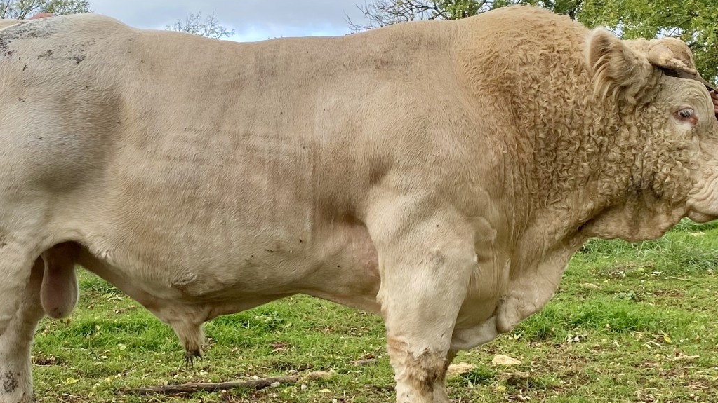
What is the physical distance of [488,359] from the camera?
700 cm

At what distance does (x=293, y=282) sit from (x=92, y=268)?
108 cm

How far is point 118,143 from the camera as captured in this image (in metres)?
4.39

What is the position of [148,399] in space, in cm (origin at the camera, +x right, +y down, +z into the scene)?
(-139, 131, 596)

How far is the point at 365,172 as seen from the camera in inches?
173

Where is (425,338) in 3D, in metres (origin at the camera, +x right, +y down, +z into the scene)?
(0.31, 0.65, 4.38)

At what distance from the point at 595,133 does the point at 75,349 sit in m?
4.63

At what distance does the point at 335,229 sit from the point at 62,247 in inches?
57.3

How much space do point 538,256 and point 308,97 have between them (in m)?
1.50

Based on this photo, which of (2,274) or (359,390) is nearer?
(2,274)

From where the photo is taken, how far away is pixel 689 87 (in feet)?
15.9

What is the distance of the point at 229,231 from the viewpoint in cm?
438

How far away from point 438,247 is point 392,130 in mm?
598

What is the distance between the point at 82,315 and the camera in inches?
340

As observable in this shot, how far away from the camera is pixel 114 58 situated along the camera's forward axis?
14.9ft

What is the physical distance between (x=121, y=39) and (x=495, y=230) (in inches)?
84.2

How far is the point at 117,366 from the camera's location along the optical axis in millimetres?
6817

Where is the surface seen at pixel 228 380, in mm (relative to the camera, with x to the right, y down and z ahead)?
(-922, 1259, 6409)

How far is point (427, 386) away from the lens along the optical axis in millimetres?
4462

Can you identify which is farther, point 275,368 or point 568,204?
point 275,368

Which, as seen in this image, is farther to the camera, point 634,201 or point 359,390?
point 359,390
